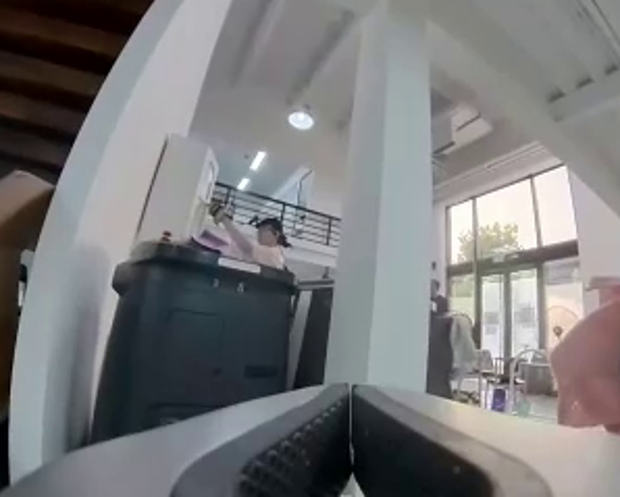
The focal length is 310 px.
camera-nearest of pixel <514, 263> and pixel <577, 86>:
pixel <577, 86>
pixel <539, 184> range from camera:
5.16 metres
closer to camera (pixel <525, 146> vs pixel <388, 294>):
pixel <388, 294>
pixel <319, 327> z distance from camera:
1.24 metres
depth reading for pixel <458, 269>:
6.10 metres
